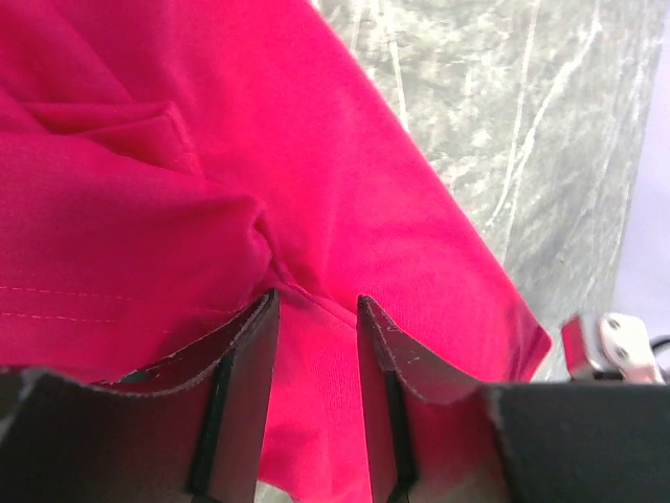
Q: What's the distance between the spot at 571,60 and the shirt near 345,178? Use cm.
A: Around 27.7 cm, point to point.
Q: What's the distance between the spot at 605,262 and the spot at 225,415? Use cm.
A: Around 65.4 cm, point to point.
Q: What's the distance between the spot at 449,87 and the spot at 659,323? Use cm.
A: Around 67.1 cm, point to point.
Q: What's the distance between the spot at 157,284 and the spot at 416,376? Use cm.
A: Around 10.1 cm, point to point.
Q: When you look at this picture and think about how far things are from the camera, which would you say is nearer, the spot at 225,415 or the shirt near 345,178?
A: The nearer one is the spot at 225,415.
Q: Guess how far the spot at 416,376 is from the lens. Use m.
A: The camera is 0.077 m from the spot at 416,376.
